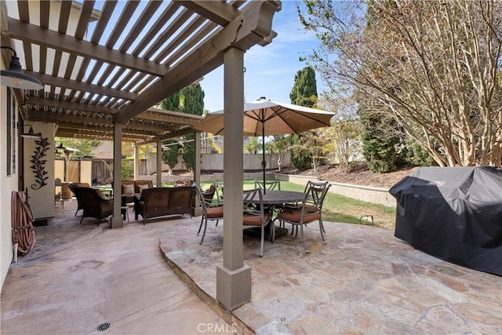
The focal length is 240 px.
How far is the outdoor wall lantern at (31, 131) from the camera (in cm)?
472.7
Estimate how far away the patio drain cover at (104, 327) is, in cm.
205.1
